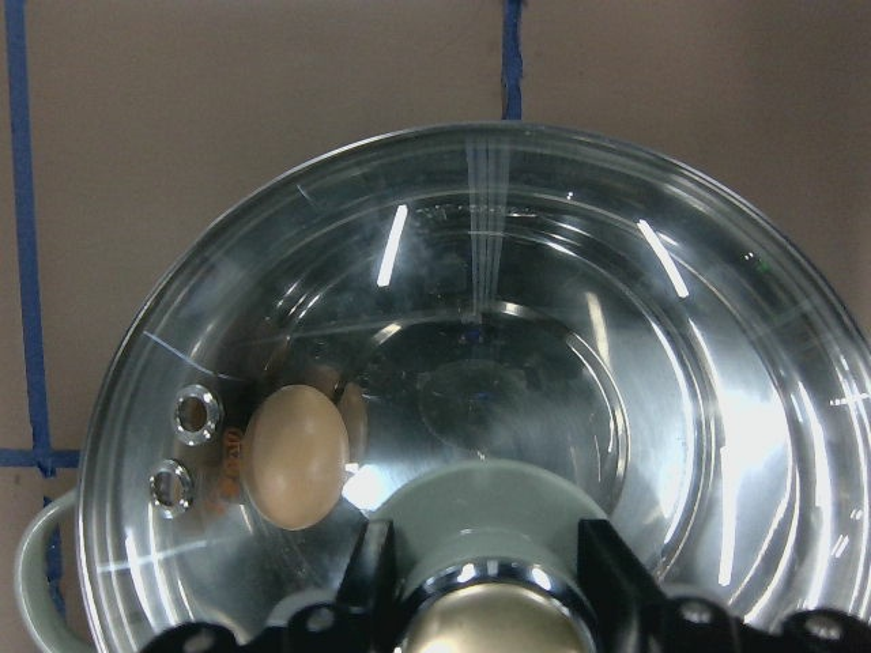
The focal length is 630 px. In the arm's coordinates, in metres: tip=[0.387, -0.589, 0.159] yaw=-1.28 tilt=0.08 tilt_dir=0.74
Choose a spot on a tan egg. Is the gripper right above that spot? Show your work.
Tan egg: at (294, 455)
Where the gripper would land: (484, 554)
Offset right in the image ~ -0.072 m
Offset up in the image ~ 0.005 m
Image right, in the arm's axes = (cos(yaw), sin(yaw)) = (cos(-1.28), sin(-1.28)) = (0.287, -0.958)
Image up, in the arm's axes = (-sin(yaw), cos(yaw)) = (0.958, 0.287)
Move = offset right * image right + offset up * image up = -0.072 * (0.287, -0.958) + 0.005 * (0.958, 0.287) = (-0.016, 0.070) m
Target = tip + move = (0.387, -0.589) + (-0.016, 0.070) = (0.371, -0.519) m
Distance to move = sqrt((-0.016)**2 + 0.070**2) = 0.072 m
Lined up (within 0.02 m)? 0.072 >= 0.02, so no
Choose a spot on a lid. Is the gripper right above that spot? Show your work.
Lid: at (554, 299)
Where the gripper would land: (484, 554)
Offset right in the image ~ 0.036 m
Offset up in the image ~ 0.064 m
Image right, in the arm's axes = (cos(yaw), sin(yaw)) = (cos(-1.28), sin(-1.28)) = (0.287, -0.958)
Image up, in the arm's axes = (-sin(yaw), cos(yaw)) = (0.958, 0.287)
Move = offset right * image right + offset up * image up = 0.036 * (0.287, -0.958) + 0.064 * (0.958, 0.287) = (0.072, -0.016) m
Target = tip + move = (0.387, -0.589) + (0.072, -0.016) = (0.459, -0.605) m
Distance to move = sqrt(0.072**2 + (-0.016)**2) = 0.074 m
Lined up (within 0.02 m)? 0.074 >= 0.02, so no
